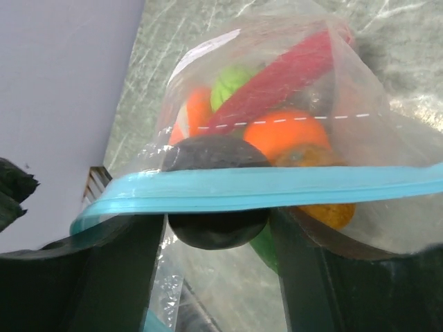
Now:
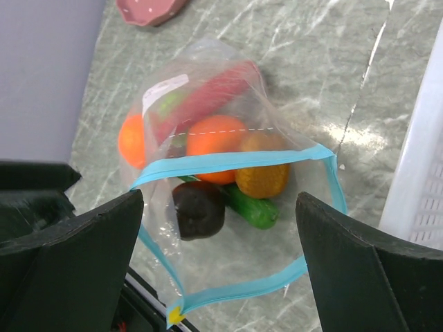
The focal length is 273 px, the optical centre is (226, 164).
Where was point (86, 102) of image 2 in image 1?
[133, 62]
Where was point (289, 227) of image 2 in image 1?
hidden
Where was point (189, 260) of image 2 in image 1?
[228, 265]
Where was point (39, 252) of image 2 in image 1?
on the gripper
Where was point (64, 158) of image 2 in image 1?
[108, 121]
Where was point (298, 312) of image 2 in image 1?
out of view
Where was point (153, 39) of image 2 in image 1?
out of view
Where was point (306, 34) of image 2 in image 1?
out of view
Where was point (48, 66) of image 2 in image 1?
[95, 17]
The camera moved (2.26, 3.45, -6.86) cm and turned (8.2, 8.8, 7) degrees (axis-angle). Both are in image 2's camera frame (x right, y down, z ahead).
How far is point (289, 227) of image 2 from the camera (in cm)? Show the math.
In image 1: hidden, so can't triangulate
Depth by eye ≈ 28.6 cm
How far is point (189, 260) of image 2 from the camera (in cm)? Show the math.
In image 1: (228, 265)
Lens distortion: small
With the camera's turn undone = (228, 265) rotated by (-8.2, -8.8, -7) degrees = (200, 315)
Parallax in y = 315 − 260 = 55 px
Pixels from centre = 315 − 164 = 151 px
Depth = (focal length × move down − pixels from centre × move ahead) ÷ parallax = (273 × 3.45 − 151 × (-6.86)) ÷ 55 = (941.85 − (-1035.86)) ÷ 55 = 1977.71 ÷ 55 = 36.0 cm
